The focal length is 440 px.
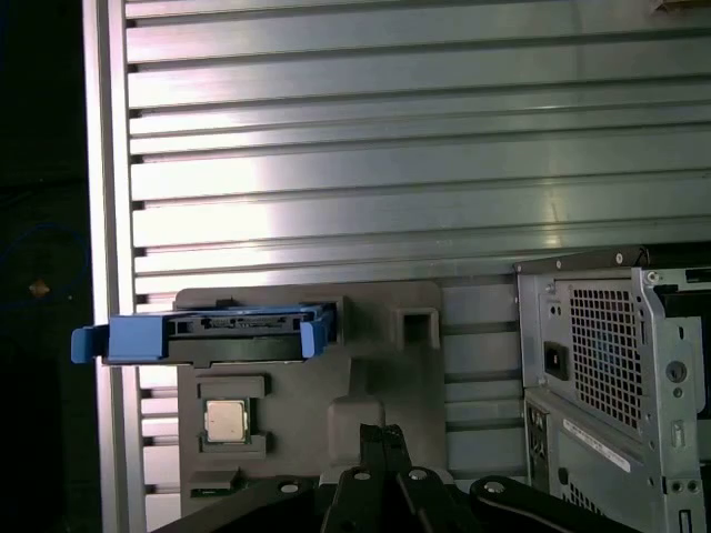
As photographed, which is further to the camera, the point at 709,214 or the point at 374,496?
the point at 709,214

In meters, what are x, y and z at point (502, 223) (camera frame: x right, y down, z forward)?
(0.123, -0.040, 0.365)

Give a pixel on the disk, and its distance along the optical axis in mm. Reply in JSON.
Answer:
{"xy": [206, 334], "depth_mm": 212}

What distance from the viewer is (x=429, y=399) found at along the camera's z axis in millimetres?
357

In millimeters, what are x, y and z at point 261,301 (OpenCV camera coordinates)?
(-77, 25, 360)

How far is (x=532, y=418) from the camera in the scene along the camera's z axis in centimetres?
33.9

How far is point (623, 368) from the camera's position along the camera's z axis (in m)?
0.236

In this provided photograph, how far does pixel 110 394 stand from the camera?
0.366 metres

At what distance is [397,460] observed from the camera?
0.129m

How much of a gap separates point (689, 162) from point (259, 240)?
36.6cm

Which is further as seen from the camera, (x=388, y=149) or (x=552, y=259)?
(x=388, y=149)

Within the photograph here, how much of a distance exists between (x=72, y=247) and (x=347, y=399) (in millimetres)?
1253

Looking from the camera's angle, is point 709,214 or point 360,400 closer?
point 360,400

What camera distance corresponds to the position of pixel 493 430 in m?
0.359

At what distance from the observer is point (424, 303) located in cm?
36.0

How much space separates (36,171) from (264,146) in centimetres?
118.7

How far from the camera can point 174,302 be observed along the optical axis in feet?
1.190

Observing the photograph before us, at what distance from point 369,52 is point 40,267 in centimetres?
122.3

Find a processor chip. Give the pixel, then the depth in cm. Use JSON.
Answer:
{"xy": [224, 420], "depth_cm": 34.5}
